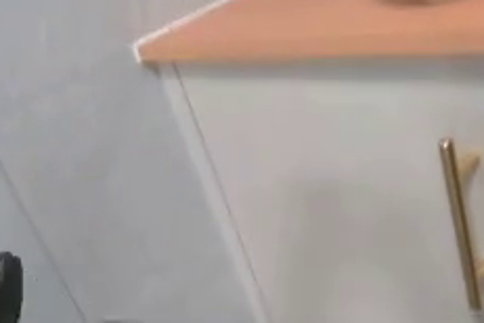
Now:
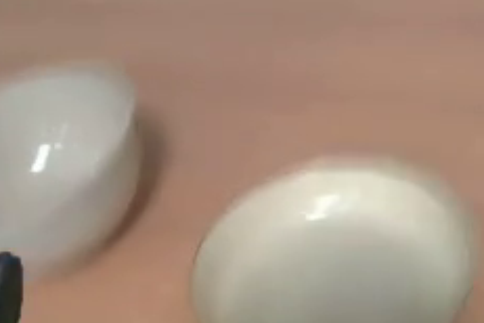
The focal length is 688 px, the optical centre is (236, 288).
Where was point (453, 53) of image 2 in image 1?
out of view
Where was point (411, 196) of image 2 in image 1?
out of view
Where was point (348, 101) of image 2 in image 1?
out of view
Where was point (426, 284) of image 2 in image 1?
out of view
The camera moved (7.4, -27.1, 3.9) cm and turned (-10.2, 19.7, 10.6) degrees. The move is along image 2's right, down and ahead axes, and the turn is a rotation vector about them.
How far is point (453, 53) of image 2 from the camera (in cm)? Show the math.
Match in image 1: out of view, so can't triangulate
Estimated depth ≈ 47.5 cm
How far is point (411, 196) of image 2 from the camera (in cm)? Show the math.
Match in image 1: out of view, so can't triangulate
Estimated depth ≈ 34.9 cm
